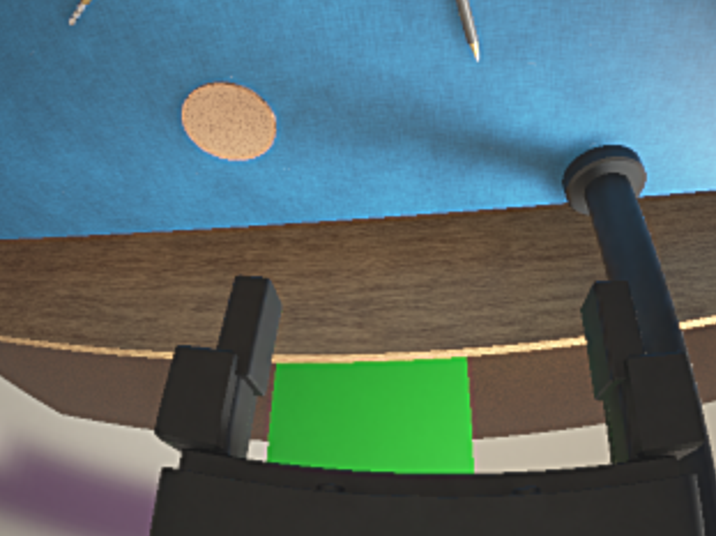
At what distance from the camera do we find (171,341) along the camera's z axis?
60.2 cm

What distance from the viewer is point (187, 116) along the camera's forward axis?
433mm

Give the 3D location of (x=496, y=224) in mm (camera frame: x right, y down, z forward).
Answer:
(175, -54, 610)

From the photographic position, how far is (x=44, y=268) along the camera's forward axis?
72.1 centimetres

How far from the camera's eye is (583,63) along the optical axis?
357 millimetres

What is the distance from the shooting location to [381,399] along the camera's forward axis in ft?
6.316

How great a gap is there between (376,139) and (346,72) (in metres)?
0.079

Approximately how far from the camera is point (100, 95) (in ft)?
1.379

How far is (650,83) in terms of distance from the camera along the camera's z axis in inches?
14.35

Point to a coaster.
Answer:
[229,120]

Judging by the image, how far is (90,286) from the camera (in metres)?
0.680

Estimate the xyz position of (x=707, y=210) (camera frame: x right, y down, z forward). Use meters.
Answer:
(0.470, -0.063, 0.549)
